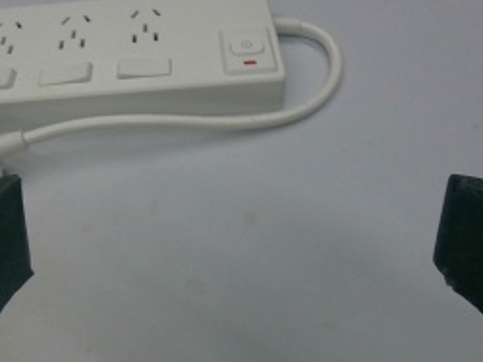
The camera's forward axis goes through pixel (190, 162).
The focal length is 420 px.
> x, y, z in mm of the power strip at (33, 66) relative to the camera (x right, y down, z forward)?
(-91, -55, 242)
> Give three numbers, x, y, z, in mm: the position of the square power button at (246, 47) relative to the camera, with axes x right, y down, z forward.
(31, -63, 233)
